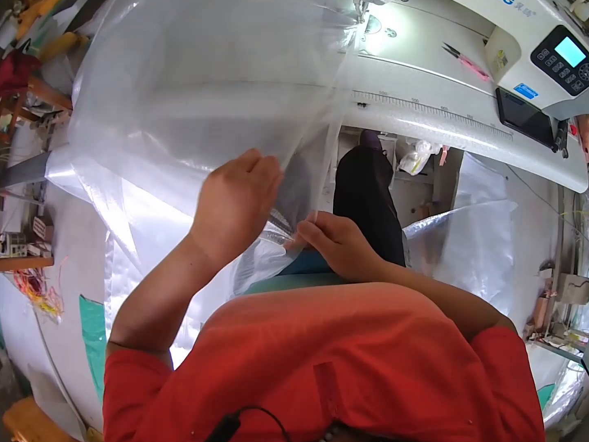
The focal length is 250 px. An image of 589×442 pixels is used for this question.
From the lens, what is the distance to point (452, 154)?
0.891 m

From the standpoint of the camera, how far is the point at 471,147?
1.038ft

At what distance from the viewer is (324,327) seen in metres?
0.189

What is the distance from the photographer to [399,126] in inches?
12.56

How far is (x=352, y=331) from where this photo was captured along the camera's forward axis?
0.186 m

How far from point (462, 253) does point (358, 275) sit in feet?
1.990

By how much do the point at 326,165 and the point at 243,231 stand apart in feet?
0.445

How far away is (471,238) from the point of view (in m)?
0.656

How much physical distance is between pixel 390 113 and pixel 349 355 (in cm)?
30.0

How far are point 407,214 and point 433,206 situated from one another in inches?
4.79

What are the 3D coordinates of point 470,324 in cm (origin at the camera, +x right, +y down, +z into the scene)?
(20.7, 12.3, 22.6)

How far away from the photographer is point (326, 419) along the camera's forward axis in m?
0.134

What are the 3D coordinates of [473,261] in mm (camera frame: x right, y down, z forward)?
(568, 129, 646)

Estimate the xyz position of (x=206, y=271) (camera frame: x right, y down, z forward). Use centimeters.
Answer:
(-8.3, 4.6, 22.4)

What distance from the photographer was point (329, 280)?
1.017 ft

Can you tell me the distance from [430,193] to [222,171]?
0.991m

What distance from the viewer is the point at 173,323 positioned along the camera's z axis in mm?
253
